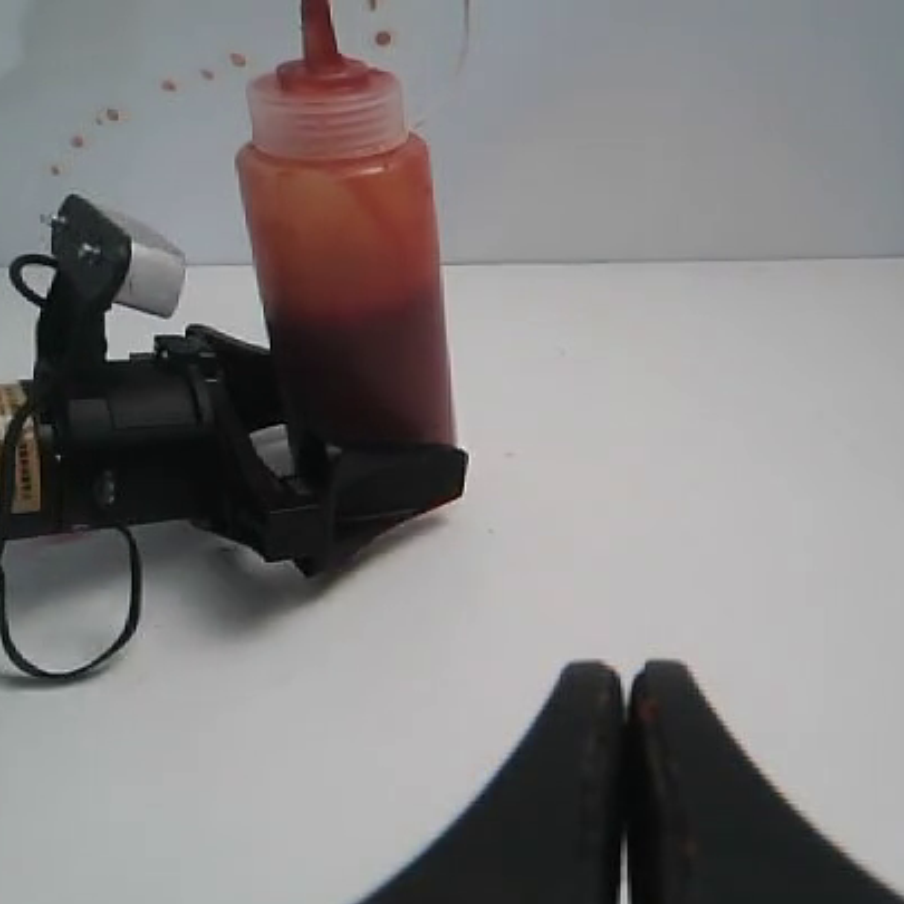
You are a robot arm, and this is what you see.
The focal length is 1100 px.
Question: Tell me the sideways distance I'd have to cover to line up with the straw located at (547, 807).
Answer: I don't see any straw in this image.

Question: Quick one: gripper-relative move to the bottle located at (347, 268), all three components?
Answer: 99 mm to the left, 5 mm up and 332 mm forward in the hand's frame.

